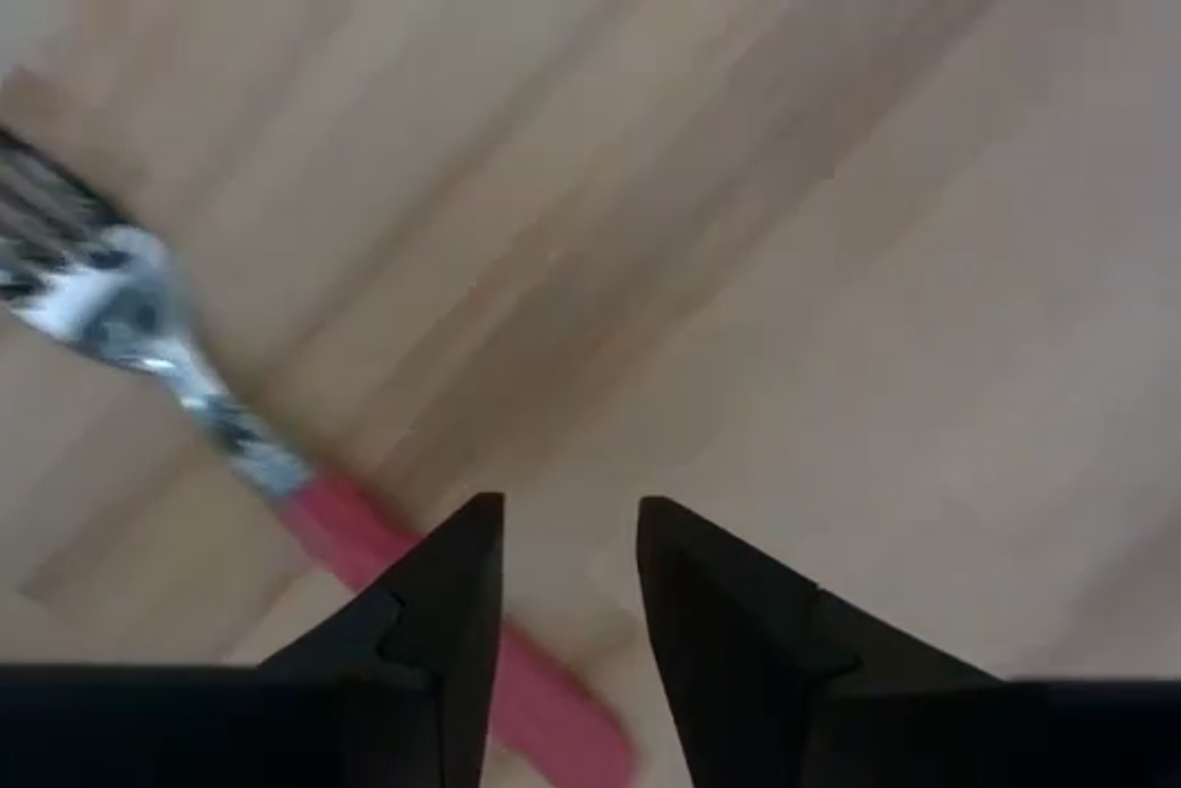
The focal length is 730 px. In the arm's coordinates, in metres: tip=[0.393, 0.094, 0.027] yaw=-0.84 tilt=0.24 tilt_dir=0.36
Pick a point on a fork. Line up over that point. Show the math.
Fork: pixel (43, 242)
Spot straight below the gripper: (552, 482)
Offset right in the image ≈ -0.091 m
Offset up in the image ≈ 0.045 m
Image right, in the arm's axes = (cos(yaw), sin(yaw)) = (cos(-0.84), sin(-0.84)) = (0.667, -0.745)
Image up, in the arm's axes = (-sin(yaw), cos(yaw)) = (0.745, 0.667)
Move = offset right · image right + offset up · image up = -0.091 · (0.667, -0.745) + 0.045 · (0.745, 0.667) = (-0.027, 0.098) m
New position = tip + move = (0.393, 0.094) + (-0.027, 0.098) = (0.366, 0.192) m
Length of the move = √((-0.027)² + 0.098²) = 0.102 m
Lined up before moving (within 0.02 m)? 0.102 ≥ 0.02, so no
